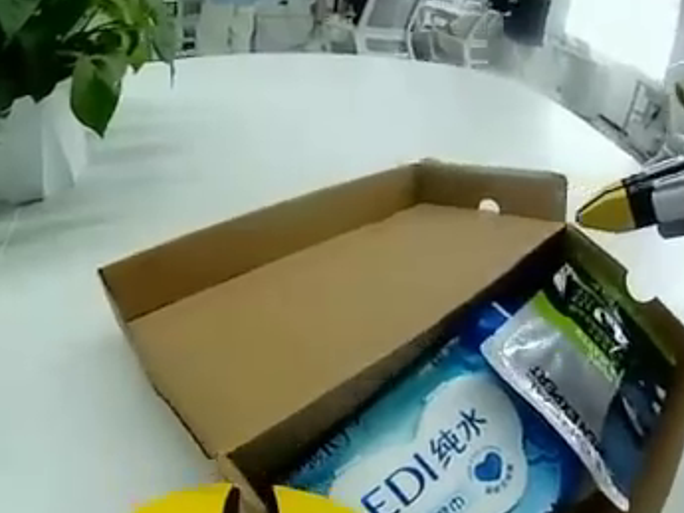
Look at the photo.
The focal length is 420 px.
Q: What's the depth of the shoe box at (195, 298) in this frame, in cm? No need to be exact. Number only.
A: 27
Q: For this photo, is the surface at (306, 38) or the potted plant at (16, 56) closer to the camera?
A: potted plant at (16, 56)
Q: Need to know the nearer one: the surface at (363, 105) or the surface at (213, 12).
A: surface at (363, 105)
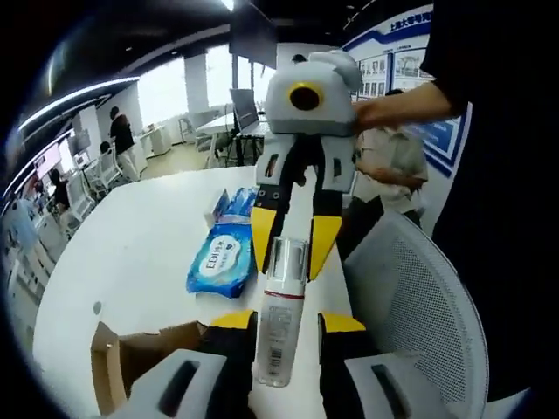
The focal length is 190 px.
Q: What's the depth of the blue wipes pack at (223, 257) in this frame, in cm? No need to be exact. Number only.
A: 33
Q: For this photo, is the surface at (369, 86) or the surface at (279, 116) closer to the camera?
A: surface at (279, 116)
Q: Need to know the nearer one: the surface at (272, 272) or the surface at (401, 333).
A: surface at (272, 272)
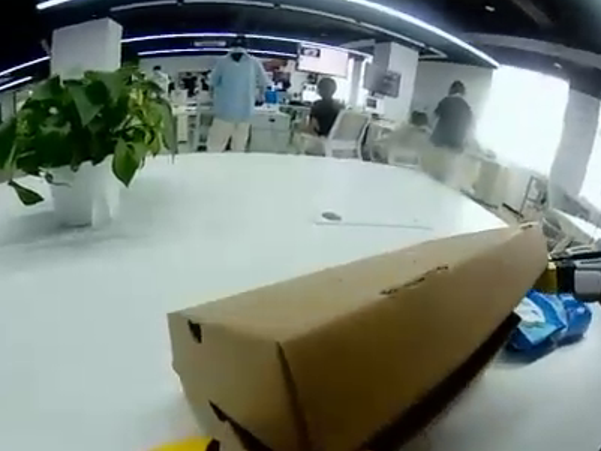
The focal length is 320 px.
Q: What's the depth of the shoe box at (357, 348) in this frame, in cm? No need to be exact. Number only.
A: 9
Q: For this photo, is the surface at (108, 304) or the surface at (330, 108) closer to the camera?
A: surface at (108, 304)
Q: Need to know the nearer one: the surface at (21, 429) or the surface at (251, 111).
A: surface at (21, 429)
